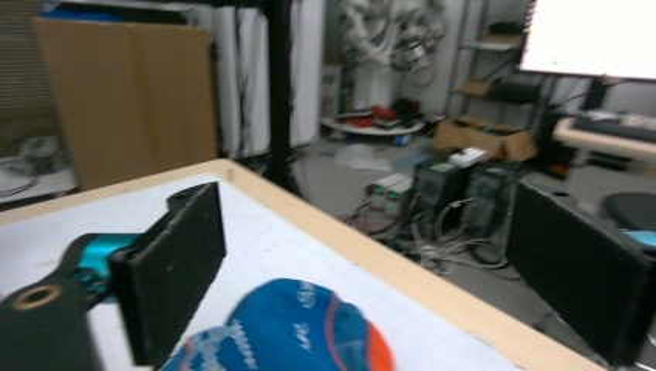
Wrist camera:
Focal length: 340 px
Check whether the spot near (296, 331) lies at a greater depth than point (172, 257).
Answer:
Yes.
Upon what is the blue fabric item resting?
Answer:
The blue fabric item is resting on the table with the white surface.
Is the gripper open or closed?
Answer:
The gripper is open.
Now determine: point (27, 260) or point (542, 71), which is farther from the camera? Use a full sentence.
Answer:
Seen from the camera, of point (27, 260) and point (542, 71) the further one is point (542, 71).
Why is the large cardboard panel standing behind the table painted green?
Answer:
It is brown, not green.
